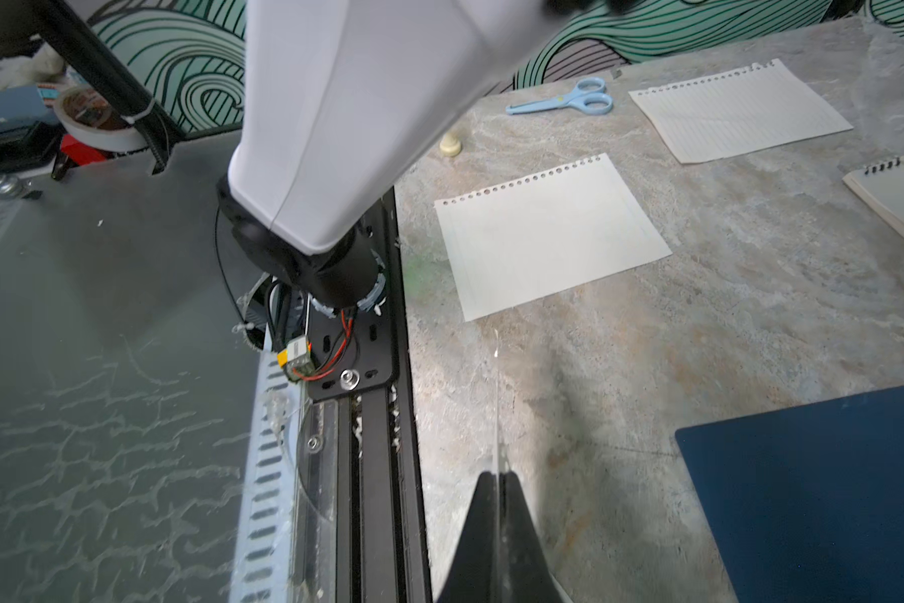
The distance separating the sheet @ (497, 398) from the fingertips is 7.3 in.
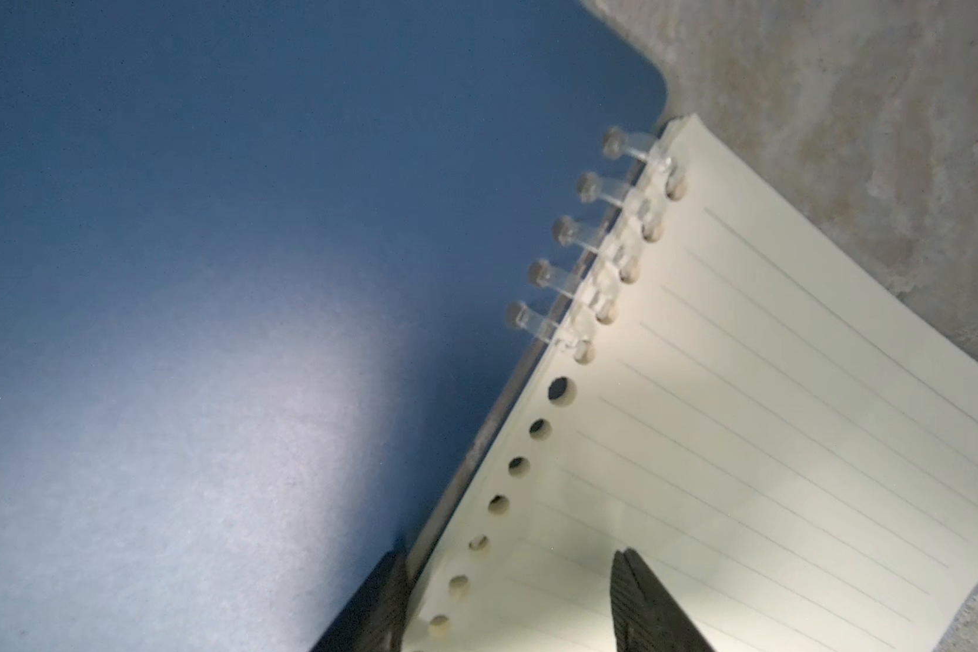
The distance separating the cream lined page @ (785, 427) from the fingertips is 3.4 in.
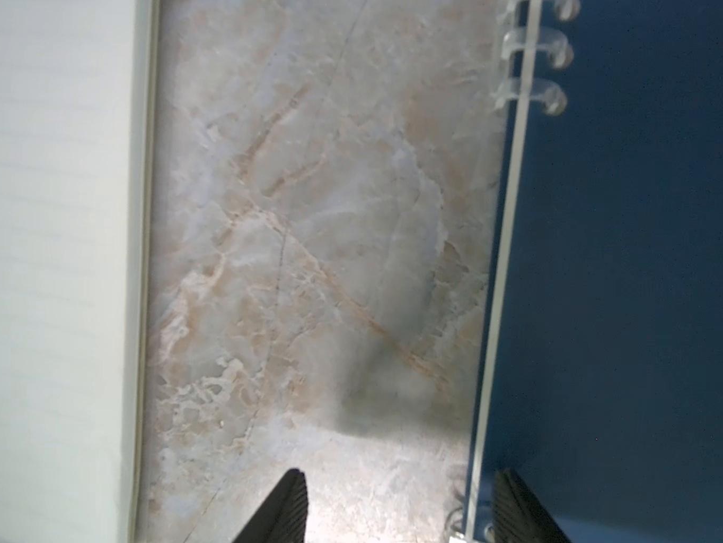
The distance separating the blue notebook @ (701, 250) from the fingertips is 3.7 in.
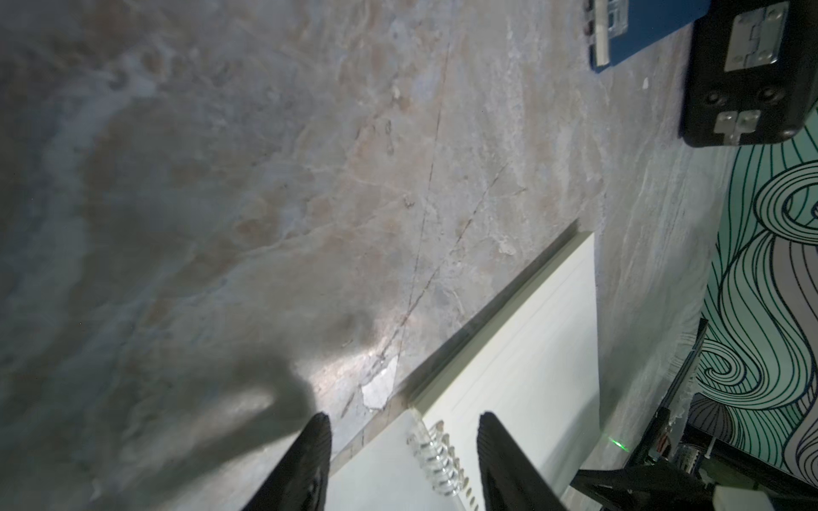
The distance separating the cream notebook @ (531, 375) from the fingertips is 4.7 in.
